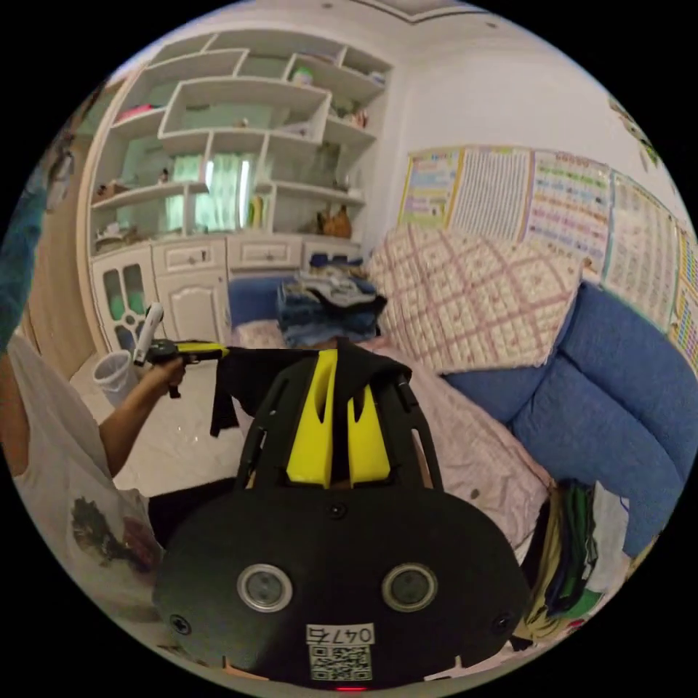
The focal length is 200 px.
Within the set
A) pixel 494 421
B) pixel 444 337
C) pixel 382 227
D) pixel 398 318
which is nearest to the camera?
pixel 494 421

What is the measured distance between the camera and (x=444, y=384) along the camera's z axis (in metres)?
0.878

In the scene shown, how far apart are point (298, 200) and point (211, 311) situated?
146.5 centimetres

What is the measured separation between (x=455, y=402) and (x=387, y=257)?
0.982 metres

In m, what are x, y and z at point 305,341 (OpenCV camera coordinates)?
(-0.247, -0.084, 1.062)

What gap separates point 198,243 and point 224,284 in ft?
1.317

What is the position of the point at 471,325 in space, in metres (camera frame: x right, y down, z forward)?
(0.525, -0.138, 0.797)

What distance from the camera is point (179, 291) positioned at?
1262 mm

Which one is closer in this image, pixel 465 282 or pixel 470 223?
pixel 465 282

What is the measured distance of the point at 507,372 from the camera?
68.6 centimetres

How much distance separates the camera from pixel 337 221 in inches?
70.15

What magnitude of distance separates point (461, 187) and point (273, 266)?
5.327ft

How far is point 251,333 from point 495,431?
4.463ft

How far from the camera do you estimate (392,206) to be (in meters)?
1.635

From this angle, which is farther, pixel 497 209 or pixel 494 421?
pixel 497 209

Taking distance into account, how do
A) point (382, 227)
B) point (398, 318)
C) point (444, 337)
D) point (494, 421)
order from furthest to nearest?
1. point (382, 227)
2. point (398, 318)
3. point (444, 337)
4. point (494, 421)

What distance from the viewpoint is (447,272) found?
908 millimetres

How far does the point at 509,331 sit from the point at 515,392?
252 mm

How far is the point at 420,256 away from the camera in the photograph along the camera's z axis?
3.438 feet

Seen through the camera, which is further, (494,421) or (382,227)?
(382,227)

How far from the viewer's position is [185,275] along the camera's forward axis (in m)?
1.225

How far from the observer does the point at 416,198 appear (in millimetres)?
1430

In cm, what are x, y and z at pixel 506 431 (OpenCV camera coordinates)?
(63.4, 30.4, 65.8)
